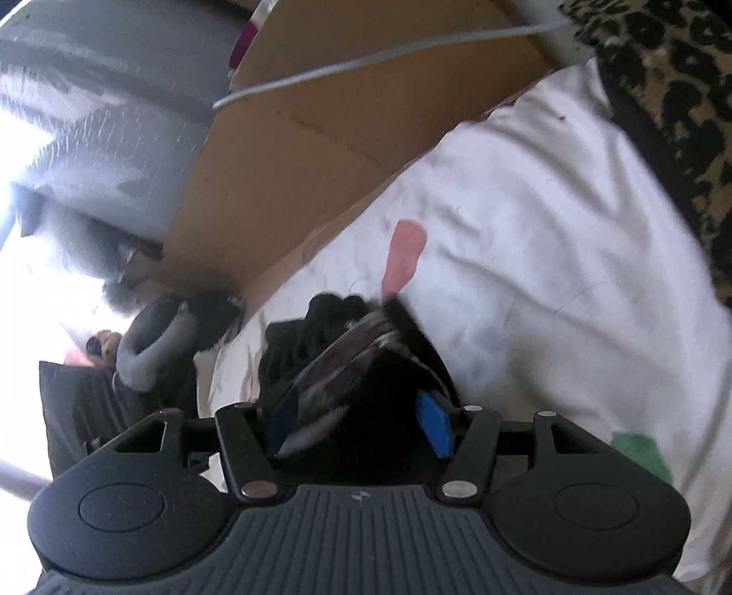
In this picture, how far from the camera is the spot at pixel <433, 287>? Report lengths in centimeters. Around 25.4 centimeters.
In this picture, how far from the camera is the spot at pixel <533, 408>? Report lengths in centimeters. Around 16.3 centimeters.
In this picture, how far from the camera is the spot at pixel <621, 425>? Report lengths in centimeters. Around 11.7 centimeters.
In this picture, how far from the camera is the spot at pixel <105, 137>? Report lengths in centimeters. Around 37.5 centimeters.
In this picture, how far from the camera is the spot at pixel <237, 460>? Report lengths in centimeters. Around 6.5 centimeters.
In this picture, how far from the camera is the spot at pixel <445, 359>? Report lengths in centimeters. Around 22.8 centimeters.
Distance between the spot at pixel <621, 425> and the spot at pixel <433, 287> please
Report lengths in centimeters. It comes to 16.8 centimeters.
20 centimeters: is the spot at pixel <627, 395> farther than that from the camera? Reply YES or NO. NO
